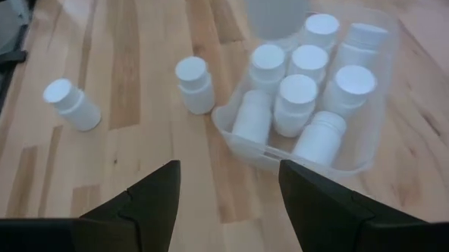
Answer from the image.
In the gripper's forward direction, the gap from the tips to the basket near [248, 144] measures 128 mm.
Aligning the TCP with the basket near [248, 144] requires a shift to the right.
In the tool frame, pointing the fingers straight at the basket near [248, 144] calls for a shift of 30 mm to the right and 46 mm down.
